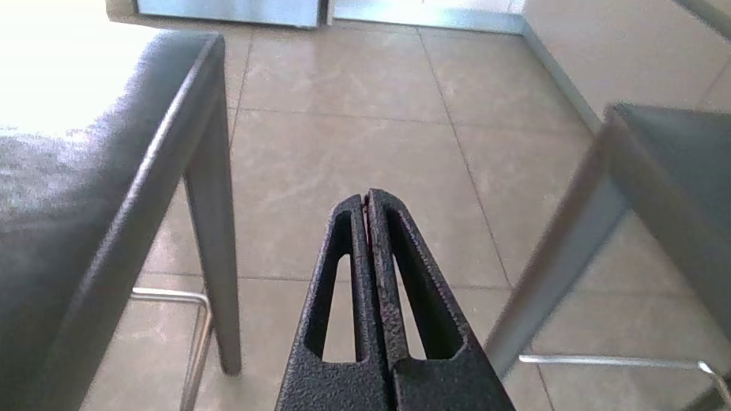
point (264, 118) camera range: 1.4 m
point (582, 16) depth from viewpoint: 1.6 m
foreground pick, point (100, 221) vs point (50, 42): point (100, 221)
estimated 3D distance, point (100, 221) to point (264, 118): 1.2 m
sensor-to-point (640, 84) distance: 1.3 m
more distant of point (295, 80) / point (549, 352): point (295, 80)
